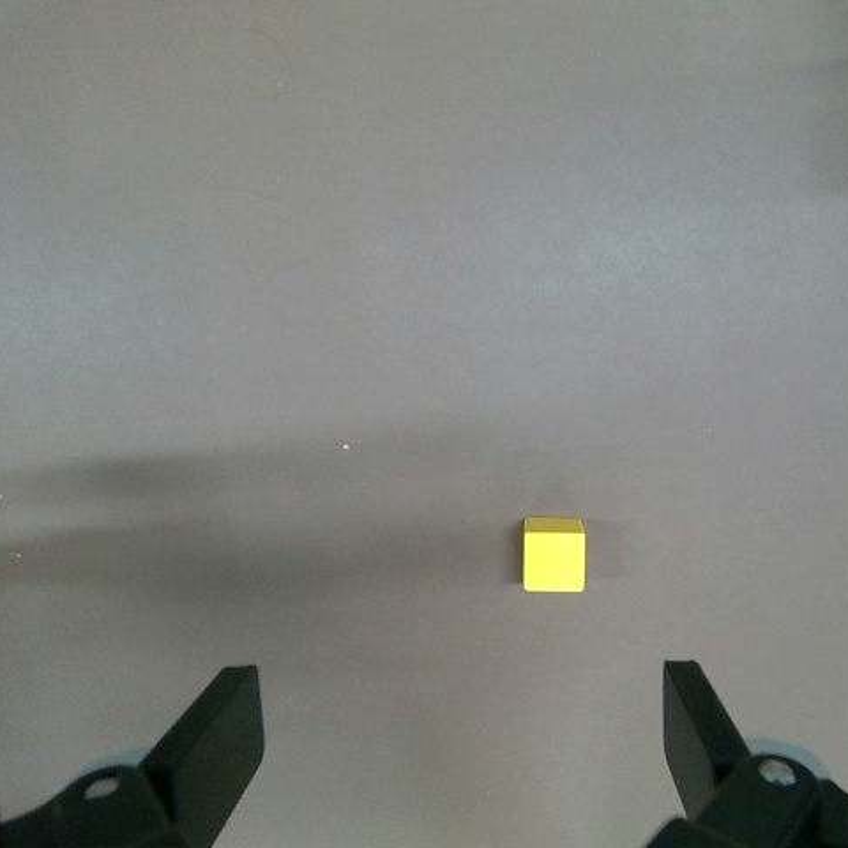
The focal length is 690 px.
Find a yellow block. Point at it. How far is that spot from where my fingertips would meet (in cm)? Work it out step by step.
Where the fingertips would meet: pixel (462, 675), depth: about 16.4 cm
Yellow block: pixel (552, 539), depth: about 55.4 cm
Forward = object depth - fingertip depth = 55.4 - 16.4 = 39.0 cm
Right of the fingertips: about 4.6 cm
Down from the fingertips: about 3.2 cm
Straight-line distance = sqrt(forward^2 + right^2 + down^2) = sqrt(39.0^2 + 4.6^2 + 3.2^2) = 39.4 cm
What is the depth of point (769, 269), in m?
0.569
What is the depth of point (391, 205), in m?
0.569
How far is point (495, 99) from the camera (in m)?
0.556
